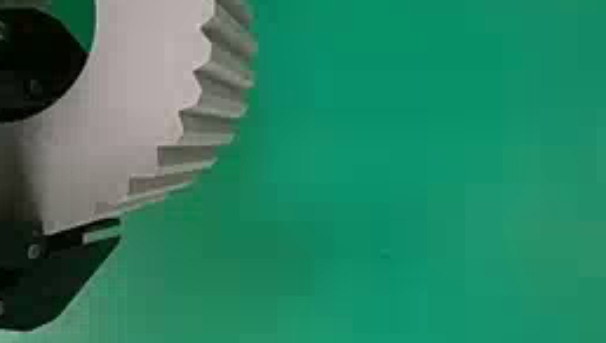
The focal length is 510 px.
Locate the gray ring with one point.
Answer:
(144, 24)

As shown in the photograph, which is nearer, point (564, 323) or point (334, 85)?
point (334, 85)

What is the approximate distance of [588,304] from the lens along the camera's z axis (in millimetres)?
445

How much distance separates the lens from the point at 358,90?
0.32 m

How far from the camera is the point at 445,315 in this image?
15.40 inches

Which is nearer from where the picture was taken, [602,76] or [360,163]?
[360,163]

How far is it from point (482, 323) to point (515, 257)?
0.198 ft

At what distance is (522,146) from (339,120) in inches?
5.86

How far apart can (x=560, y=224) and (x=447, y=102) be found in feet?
0.52

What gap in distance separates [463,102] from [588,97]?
0.12 m

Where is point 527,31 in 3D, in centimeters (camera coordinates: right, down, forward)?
(15.6, -9.7, 34.4)

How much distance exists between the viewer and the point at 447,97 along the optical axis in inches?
13.37

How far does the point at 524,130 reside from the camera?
14.45 inches

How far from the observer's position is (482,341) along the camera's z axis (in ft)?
1.35

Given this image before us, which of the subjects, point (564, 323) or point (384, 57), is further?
point (564, 323)

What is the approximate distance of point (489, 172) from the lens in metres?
0.36

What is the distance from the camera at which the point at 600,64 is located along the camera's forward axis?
377 millimetres

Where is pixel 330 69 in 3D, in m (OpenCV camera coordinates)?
(0.017, -0.063, 0.312)
